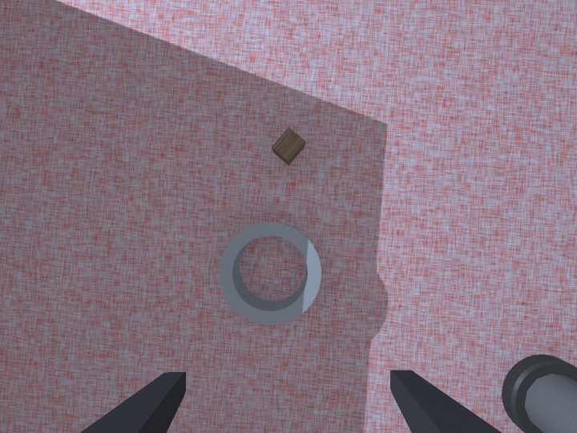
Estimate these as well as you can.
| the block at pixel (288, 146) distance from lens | 38.1 centimetres. |
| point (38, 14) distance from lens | 41.9 centimetres. |
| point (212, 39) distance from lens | 41.5 centimetres. |
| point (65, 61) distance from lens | 41.7 centimetres. |
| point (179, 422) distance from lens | 40.9 centimetres. |
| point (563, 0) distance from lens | 40.8 centimetres. |
